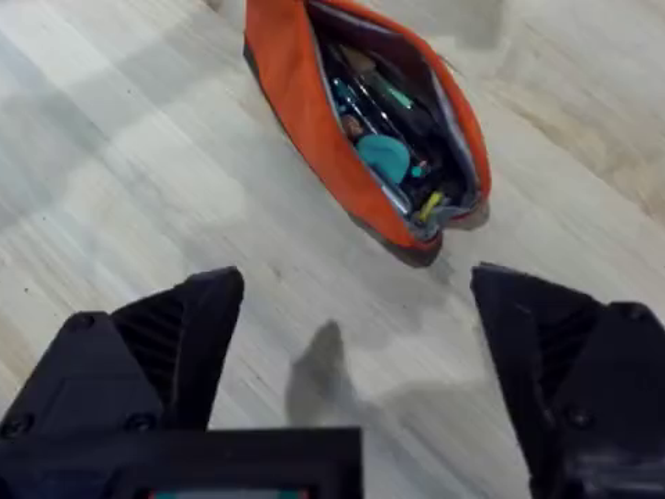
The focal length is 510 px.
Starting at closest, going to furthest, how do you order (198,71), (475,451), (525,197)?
(475,451), (525,197), (198,71)

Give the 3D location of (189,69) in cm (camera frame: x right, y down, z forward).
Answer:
(-11.8, -14.8, 42.2)

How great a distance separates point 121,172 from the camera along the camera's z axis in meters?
0.412

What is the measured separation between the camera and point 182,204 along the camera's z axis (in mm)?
400

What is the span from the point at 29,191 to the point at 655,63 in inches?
19.69

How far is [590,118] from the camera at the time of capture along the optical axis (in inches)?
14.54

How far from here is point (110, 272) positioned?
1.303 feet

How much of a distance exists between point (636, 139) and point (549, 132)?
6.2 cm

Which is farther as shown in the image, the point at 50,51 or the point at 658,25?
the point at 50,51

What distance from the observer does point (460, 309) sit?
356 millimetres

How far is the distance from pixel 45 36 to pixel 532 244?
0.441m

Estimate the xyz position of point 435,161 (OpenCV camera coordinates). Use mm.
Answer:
(72, -62, 351)

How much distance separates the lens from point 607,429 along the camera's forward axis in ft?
0.315

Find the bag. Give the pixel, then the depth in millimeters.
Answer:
(369, 118), 356 millimeters

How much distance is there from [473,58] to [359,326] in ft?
0.740

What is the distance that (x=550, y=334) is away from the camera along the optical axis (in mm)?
127

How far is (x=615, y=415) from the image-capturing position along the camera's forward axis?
3.87 inches

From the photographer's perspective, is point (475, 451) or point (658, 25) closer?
point (475, 451)
